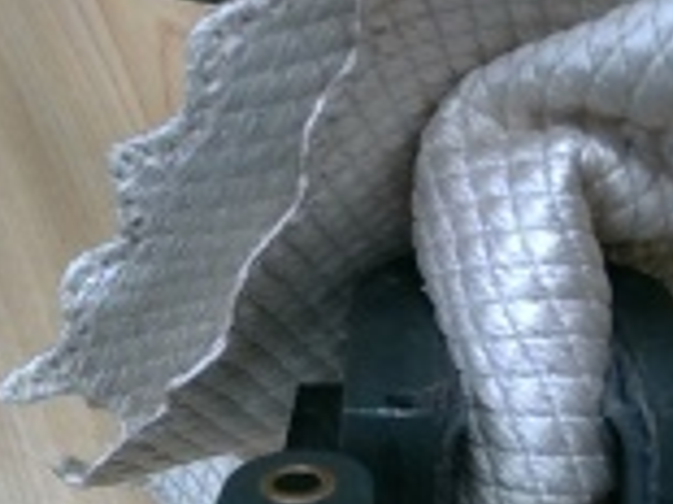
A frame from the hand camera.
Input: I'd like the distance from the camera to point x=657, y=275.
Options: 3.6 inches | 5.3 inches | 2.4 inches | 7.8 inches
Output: 3.6 inches
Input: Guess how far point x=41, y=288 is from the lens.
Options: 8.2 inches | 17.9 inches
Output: 8.2 inches
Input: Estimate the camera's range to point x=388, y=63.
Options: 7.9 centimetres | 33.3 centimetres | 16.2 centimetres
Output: 7.9 centimetres
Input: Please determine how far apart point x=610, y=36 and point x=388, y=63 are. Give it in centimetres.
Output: 1.8 centimetres
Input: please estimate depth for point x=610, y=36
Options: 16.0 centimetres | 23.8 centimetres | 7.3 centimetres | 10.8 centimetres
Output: 7.3 centimetres
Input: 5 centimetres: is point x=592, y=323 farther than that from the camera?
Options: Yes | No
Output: Yes
